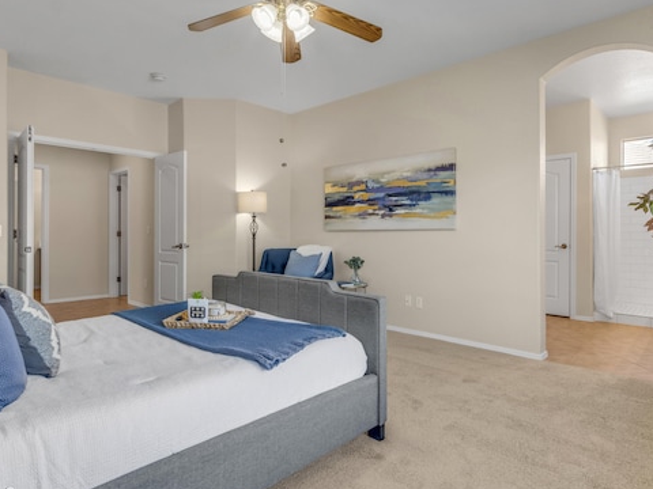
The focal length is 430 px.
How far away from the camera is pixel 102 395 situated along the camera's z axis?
57.2 inches

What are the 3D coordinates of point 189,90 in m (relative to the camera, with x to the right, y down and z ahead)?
(-1.53, -1.74, 4.85)

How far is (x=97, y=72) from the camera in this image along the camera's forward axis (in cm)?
436

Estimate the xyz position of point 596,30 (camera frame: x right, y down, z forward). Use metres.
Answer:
(2.09, -1.66, 3.12)

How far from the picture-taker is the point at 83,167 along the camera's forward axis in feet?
22.7

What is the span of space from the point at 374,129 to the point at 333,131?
0.66 m

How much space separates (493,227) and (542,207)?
461 millimetres

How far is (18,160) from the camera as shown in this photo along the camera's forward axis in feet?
13.6

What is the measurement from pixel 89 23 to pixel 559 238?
542 centimetres

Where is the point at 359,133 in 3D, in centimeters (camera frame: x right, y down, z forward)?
(40, -131, 498)

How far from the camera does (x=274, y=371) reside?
1781 mm

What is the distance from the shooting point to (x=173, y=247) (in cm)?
517

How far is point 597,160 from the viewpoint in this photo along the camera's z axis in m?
5.13

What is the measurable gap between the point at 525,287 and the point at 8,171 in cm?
498

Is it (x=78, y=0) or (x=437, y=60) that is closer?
(x=78, y=0)

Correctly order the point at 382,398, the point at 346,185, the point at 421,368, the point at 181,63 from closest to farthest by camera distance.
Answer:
1. the point at 382,398
2. the point at 421,368
3. the point at 181,63
4. the point at 346,185

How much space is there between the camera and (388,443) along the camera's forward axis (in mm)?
2235

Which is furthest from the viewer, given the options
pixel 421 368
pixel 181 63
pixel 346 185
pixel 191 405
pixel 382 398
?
pixel 346 185

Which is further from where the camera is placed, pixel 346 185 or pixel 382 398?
pixel 346 185

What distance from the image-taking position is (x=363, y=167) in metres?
4.92

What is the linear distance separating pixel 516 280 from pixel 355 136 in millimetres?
2479

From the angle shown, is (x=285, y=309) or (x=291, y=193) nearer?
(x=285, y=309)

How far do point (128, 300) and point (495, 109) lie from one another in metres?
5.63
